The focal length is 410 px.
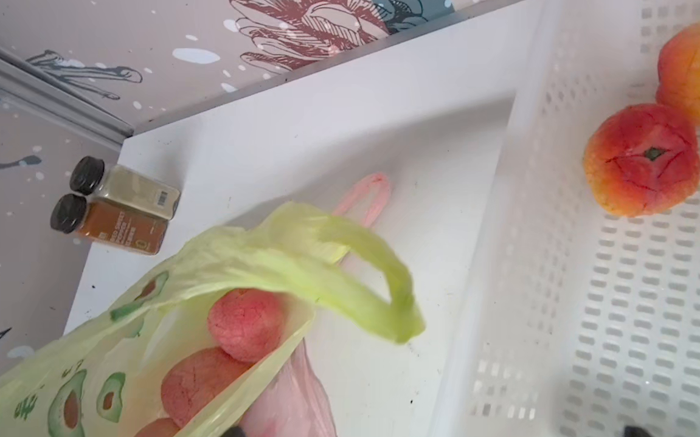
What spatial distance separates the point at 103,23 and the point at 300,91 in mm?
276

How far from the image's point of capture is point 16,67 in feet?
2.296

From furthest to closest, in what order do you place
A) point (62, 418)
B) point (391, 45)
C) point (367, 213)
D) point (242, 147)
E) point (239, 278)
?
1. point (242, 147)
2. point (391, 45)
3. point (367, 213)
4. point (62, 418)
5. point (239, 278)

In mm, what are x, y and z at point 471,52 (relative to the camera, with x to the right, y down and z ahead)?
(125, -158, 400)

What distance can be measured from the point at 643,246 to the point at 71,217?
1.909ft

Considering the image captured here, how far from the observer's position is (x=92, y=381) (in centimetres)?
36.2

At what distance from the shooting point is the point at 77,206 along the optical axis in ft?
1.763

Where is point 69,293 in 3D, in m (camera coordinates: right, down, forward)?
(-0.428, 0.110, 0.750)

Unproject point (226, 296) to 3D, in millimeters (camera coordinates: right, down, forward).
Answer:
(-102, 63, 386)

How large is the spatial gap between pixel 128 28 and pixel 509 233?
589 millimetres

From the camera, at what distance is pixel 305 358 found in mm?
403

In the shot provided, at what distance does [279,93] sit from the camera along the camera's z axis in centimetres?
56.5

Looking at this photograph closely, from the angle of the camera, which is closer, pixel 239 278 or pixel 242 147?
pixel 239 278

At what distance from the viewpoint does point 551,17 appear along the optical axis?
0.240 meters

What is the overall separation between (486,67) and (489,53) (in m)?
0.016

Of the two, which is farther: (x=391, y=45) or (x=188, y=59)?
(x=188, y=59)

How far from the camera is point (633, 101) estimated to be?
0.284m

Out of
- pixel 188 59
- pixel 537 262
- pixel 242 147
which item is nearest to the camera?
pixel 537 262

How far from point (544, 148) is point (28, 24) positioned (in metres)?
0.692

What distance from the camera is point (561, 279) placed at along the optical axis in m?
0.263

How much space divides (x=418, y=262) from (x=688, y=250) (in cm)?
20.6

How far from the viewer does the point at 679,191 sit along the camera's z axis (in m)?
0.209

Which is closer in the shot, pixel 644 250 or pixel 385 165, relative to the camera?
pixel 644 250
